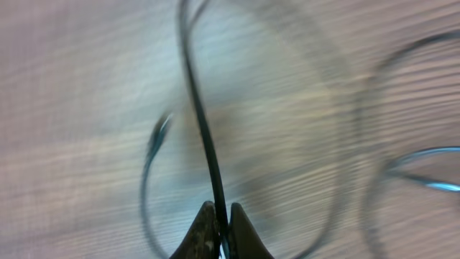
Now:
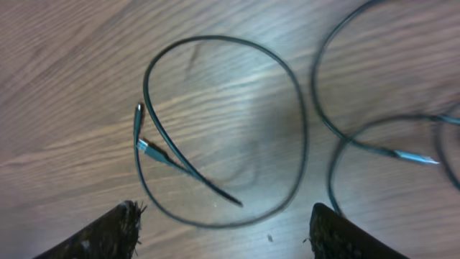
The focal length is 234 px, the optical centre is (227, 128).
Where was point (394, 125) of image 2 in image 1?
[435, 154]
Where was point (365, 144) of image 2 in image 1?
[409, 172]
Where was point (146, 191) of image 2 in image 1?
[147, 231]
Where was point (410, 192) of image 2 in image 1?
[439, 219]
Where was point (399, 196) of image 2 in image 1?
[430, 222]
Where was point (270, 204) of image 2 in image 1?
[311, 239]
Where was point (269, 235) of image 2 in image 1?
out of view
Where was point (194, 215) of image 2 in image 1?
out of view
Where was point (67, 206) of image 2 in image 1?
out of view
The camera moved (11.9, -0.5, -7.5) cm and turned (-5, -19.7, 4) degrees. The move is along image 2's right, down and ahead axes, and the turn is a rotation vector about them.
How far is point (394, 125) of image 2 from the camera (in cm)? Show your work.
Same point in image 1: (435, 154)
Lens distortion: small
Corrected for the turn = (435, 154) rotated by (5, 19.7, -4) degrees = (655, 116)
Disparity in x = 655 - 394 = 261 px
Pixels from centre = 655 - 227 = 428 px
Depth = (focal length · move right - pixels from centre · move ahead) / disparity = (234 · 11.9 - 428 · (-7.5)) / 261 = (2784.6 - (-3210)) / 261 = 5994.6 / 261 = 23.0 cm
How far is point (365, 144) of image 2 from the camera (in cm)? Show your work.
Same point in image 1: (409, 172)
Lens distortion: small
Corrected for the turn = (409, 172) rotated by (5, 19.7, -4) degrees = (594, 144)
Disparity in x = 594 - 365 = 229 px
Pixels from centre = 594 - 227 = 367 px
Depth = (focal length · move right - pixels from centre · move ahead) / disparity = (234 · 11.9 - 367 · (-7.5)) / 229 = (2784.6 - (-2752.5)) / 229 = 5537.1 / 229 = 24.2 cm
